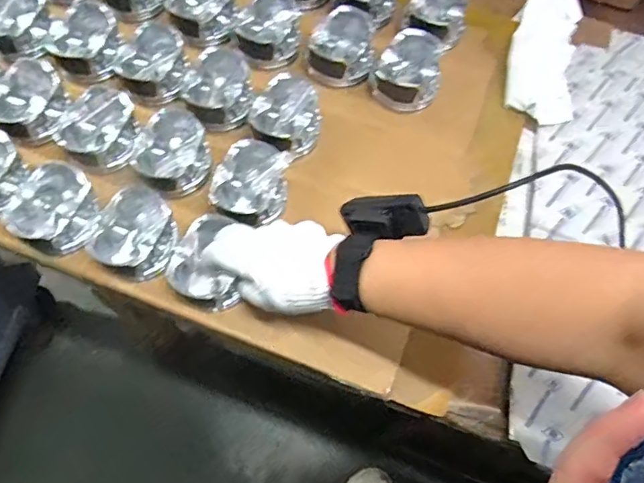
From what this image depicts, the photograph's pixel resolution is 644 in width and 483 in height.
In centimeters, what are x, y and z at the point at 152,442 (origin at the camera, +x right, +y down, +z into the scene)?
(-42.0, 49.7, 122.5)

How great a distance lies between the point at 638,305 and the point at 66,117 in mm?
516

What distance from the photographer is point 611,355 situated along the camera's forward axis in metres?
0.29

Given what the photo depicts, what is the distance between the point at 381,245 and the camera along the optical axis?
38.2cm

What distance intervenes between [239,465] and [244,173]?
0.96m

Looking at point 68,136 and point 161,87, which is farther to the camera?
point 161,87

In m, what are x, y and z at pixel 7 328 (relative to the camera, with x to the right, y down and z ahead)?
(-0.680, 0.189, 1.059)

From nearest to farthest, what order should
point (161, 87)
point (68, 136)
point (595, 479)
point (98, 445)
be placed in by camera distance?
point (595, 479) → point (68, 136) → point (161, 87) → point (98, 445)

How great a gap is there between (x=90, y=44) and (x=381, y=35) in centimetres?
35.8

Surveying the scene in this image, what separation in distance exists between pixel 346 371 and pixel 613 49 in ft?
1.75

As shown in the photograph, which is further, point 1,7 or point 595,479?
point 1,7

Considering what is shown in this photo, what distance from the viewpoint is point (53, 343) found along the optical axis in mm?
1138

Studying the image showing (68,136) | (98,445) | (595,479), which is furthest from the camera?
(98,445)

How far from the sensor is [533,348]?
320mm

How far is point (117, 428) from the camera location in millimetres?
1206

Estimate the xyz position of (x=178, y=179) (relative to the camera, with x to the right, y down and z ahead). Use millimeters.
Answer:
(-147, -63, 512)

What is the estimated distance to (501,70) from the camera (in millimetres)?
635

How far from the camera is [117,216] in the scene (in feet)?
1.57

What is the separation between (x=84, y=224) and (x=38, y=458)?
0.93m

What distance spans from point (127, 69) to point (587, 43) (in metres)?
0.57

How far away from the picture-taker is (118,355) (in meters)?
1.19

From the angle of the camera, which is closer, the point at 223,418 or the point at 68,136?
the point at 68,136

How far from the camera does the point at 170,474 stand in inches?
48.47
